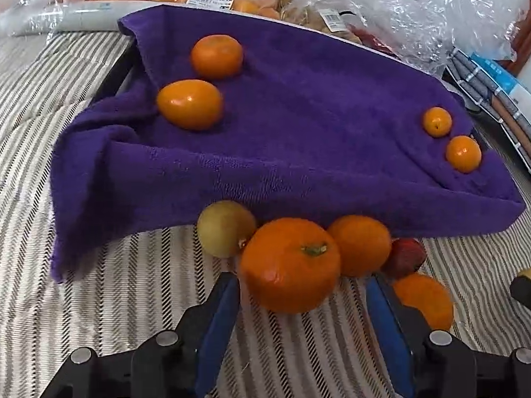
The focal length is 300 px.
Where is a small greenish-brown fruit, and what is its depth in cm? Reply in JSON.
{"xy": [224, 226], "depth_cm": 12.6}
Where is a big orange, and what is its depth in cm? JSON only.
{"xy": [289, 264], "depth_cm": 11.3}
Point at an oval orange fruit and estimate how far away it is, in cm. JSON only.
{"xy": [191, 103], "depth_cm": 16.1}
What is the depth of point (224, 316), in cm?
8.7
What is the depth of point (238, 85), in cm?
22.1
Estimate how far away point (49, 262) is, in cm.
10.2
